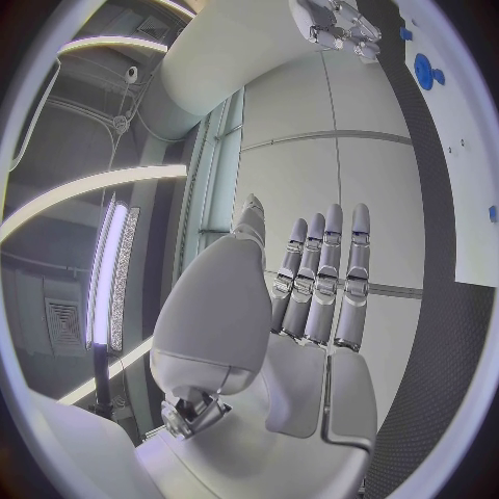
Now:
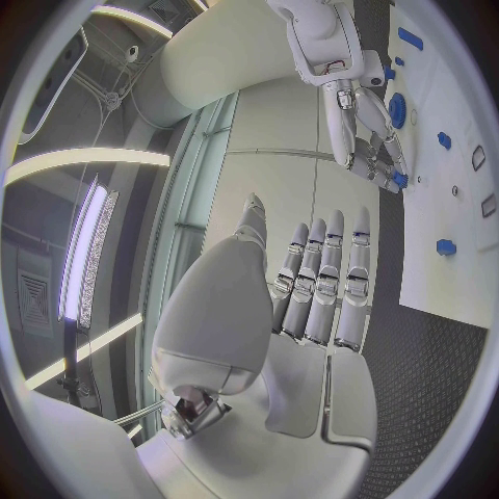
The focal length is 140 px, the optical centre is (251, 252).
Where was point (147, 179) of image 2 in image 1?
[166, 192]
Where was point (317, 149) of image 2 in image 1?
[335, 127]
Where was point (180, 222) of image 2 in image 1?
[203, 229]
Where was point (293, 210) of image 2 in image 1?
[319, 196]
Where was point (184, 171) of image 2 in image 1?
[201, 177]
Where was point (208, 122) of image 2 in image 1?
[218, 125]
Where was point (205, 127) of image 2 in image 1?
[215, 131]
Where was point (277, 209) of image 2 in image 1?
[302, 198]
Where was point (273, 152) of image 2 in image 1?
[290, 140]
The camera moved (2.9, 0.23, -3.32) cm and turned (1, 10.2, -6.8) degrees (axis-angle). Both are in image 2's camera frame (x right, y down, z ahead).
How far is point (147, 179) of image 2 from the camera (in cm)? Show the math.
Match in image 1: (166, 192)
Lens distortion: too large to triangulate
Estimated depth ≈ 154.2 cm
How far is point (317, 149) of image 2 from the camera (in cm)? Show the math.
Match in image 1: (335, 127)
Lens distortion: too large to triangulate
Estimated depth ≈ 90.9 cm
